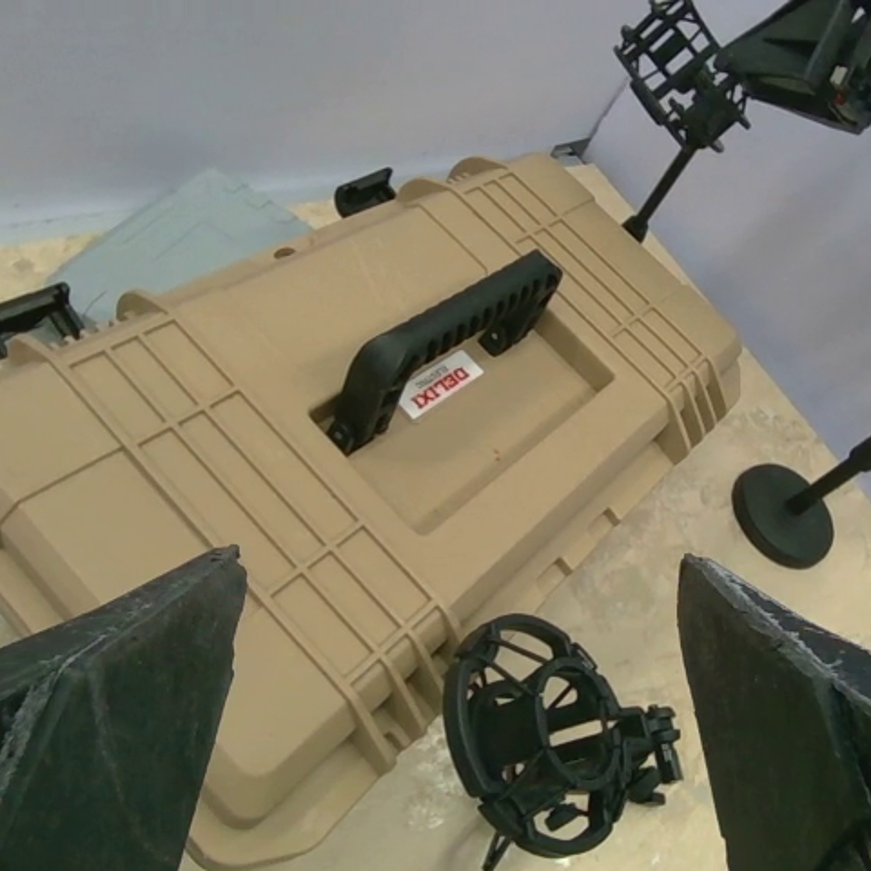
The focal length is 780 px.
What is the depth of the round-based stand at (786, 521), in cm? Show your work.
Real size ≈ 10.8 cm
Edge pixels: (747, 470), (817, 562)
Apparent size = √((817 - 747)² + (562 - 470)²) = 116 px
Depth = focal length × real size / apparent size = 780 × 10.8 / 116 = 72.6 cm
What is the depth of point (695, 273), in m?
0.954
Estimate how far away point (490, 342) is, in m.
0.449
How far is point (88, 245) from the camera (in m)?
0.571
